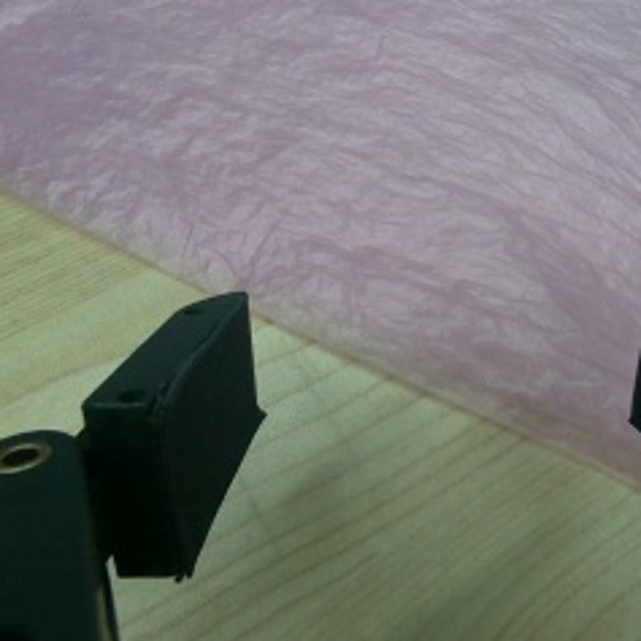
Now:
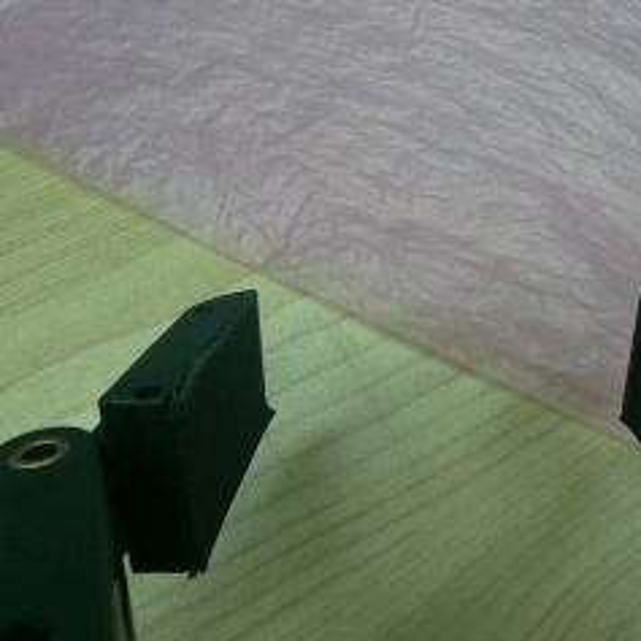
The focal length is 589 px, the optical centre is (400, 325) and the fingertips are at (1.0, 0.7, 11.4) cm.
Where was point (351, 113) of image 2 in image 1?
[316, 141]
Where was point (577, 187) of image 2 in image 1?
[535, 211]
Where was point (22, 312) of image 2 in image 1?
out of view
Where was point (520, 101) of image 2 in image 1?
[480, 126]
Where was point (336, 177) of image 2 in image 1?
[300, 205]
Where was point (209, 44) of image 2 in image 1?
[178, 76]
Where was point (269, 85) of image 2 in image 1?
[236, 115]
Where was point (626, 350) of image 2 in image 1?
[582, 369]
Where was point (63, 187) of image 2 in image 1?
[34, 221]
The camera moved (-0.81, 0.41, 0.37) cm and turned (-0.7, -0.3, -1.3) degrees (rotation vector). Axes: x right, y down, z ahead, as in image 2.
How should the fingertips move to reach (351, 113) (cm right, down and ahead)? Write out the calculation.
Same point in image 1: (316, 141)
Lens distortion: small
Corrected for the turn = (316, 141) rotated by (0.7, 0.3, 1.3) degrees = (323, 131)
Disparity in x = 323 - 351 = -28 px
Pixels from centre = 323 - 400 = -77 px
Depth = (focal length · move right - pixels from centre · move ahead) / disparity = (589 · (-0.81) - (-77) · 0.37) / (-28) = (-477.09 - (-28.49)) / (-28) = -448.6 / (-28) = 16.0 cm
Right of the camera = (x - centre x) · depth / focal length = (351 - 400) · 16.0 / 589 = -1.3 cm
Down from the camera = (y - centre y) · depth / focal length = (113 - 325) · 16.0 / 589 = -5.8 cm
From the fingertips = (right, down, depth) - fingertips = (-1.3, -5.8, 16.0) - (1.0, 0.7, 11.4) = (-2.3, -6.5, 4.6) cm
If I closed now, would that point be between the fingertips? no
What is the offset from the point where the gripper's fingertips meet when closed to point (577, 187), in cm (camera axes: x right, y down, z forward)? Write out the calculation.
Same point in image 1: (535, 211)
Lens distortion: small
Corrected for the turn = (535, 211) rotated by (0.7, 0.3, 1.3) degrees = (541, 207)
Disparity in x = 541 - 577 = -36 px
Pixels from centre = 541 - 400 = 141 px
Depth = (focal length · move right - pixels from centre · move ahead) / disparity = (589 · (-0.81) - 141 · 0.37) / (-36) = (-477.09 - 52.17) / (-36) = -529.26 / (-36) = 14.7 cm
Right of the camera = (x - centre x) · depth / focal length = (577 - 400) · 14.7 / 589 = 4.4 cm
Down from the camera = (y - centre y) · depth / focal length = (187 - 325) · 14.7 / 589 = -3.4 cm
From the fingertips = (right, down, depth) - fingertips = (4.4, -3.4, 14.7) - (1.0, 0.7, 11.4) = (3.4, -4.1, 3.3) cm
If I closed now, would that point be between the fingertips? no
